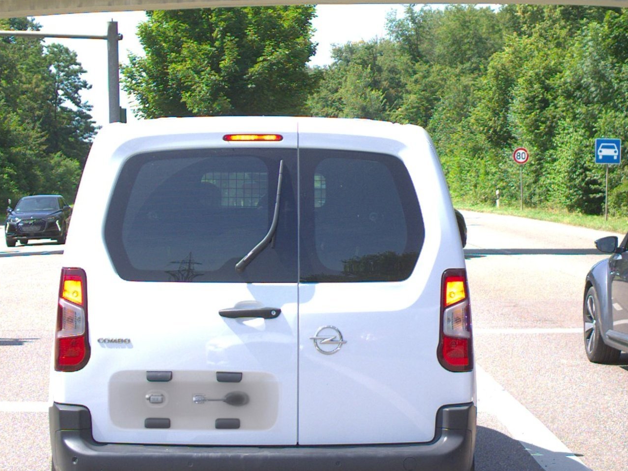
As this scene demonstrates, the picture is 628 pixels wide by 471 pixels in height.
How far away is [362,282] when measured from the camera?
260 inches

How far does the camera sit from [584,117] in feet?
224

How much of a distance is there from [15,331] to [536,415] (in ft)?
26.6

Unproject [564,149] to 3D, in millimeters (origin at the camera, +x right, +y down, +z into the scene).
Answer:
(10547, -3594, 70498)

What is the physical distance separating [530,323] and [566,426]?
326 inches

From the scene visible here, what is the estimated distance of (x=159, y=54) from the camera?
49.7m

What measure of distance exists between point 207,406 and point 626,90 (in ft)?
176

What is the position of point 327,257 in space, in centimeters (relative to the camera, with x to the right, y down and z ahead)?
(5, 9, 662)

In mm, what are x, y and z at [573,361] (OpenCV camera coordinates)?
(2287, 1104, 14806)

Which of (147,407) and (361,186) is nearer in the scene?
(147,407)

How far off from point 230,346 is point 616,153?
165 feet

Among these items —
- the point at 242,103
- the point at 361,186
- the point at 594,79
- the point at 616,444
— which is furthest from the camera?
the point at 594,79

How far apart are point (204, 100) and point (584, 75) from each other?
58.5 ft

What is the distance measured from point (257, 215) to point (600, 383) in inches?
226

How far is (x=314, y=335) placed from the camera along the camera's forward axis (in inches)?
259

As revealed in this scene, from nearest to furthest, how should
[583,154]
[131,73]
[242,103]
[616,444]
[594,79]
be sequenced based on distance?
[616,444]
[131,73]
[242,103]
[594,79]
[583,154]

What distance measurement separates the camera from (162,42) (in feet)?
160

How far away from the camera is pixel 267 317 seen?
660 centimetres

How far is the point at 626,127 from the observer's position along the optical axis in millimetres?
57656

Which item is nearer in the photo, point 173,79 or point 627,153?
point 173,79

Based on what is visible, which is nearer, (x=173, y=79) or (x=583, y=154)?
(x=173, y=79)

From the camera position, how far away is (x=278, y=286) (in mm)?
6657

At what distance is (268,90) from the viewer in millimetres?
48366
